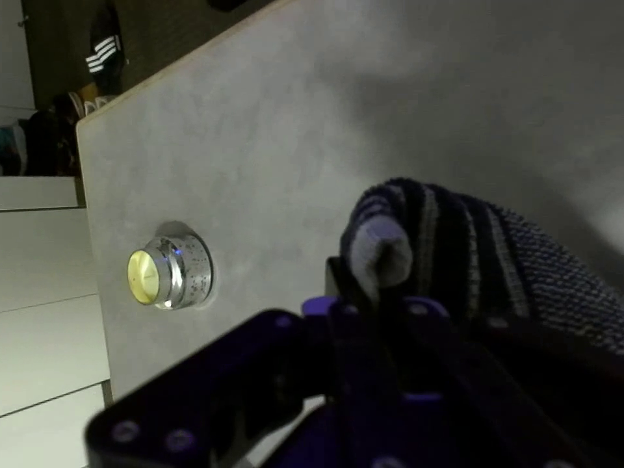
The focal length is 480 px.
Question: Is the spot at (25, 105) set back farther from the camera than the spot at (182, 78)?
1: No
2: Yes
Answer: 2

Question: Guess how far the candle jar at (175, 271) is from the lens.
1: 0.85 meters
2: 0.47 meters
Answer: 2

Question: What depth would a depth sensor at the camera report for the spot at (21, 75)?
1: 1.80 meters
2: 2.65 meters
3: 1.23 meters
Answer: 2

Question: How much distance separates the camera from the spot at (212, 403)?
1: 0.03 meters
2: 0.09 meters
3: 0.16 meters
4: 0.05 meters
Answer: 2

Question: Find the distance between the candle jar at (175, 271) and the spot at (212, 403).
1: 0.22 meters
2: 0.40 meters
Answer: 2

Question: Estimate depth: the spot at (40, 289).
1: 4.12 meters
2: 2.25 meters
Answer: 2

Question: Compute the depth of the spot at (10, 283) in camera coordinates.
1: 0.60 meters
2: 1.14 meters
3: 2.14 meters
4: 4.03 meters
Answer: 3

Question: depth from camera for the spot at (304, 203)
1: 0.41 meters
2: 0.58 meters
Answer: 1

